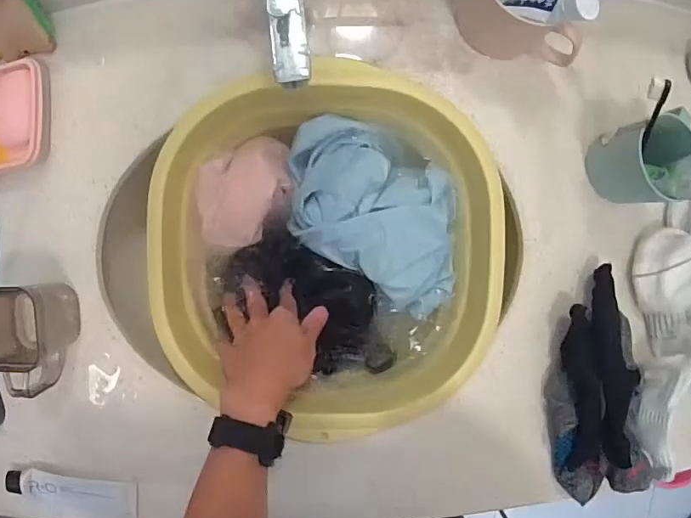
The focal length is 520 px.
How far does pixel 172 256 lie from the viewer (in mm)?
486

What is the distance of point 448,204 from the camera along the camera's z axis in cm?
52.8

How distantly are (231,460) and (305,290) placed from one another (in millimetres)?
207

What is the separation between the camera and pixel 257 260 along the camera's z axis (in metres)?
0.538

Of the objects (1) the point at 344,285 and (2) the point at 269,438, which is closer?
(2) the point at 269,438

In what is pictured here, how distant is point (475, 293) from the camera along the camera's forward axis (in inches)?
20.73

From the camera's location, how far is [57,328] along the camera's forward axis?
1.505 ft

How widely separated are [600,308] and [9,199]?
2.019 ft

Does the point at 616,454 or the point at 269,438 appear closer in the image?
the point at 269,438

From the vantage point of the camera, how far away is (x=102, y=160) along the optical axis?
47.5 cm

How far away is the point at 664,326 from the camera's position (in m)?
0.491

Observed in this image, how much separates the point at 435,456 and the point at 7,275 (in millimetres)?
486

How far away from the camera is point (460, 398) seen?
1.626 ft

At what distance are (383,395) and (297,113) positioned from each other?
0.302 meters

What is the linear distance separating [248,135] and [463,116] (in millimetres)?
219

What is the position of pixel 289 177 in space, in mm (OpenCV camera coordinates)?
(-56, -84, 527)

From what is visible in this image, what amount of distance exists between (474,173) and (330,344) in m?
0.225

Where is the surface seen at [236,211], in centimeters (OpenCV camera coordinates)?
(-10.9, -4.9, 51.6)

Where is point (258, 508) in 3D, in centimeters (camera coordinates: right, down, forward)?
(-6.4, 19.2, 36.6)

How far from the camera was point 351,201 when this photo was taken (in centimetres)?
51.3
